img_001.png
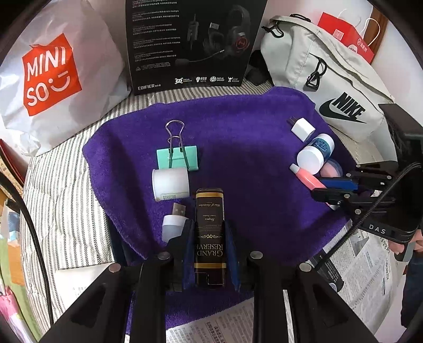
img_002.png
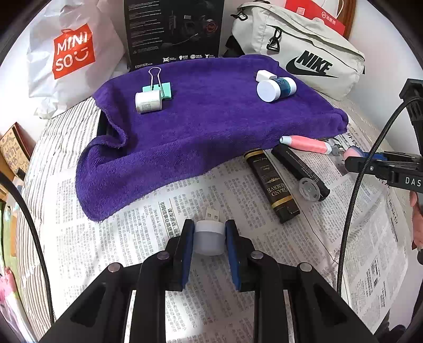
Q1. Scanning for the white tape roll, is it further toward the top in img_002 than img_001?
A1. yes

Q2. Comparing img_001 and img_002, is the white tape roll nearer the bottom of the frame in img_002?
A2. no

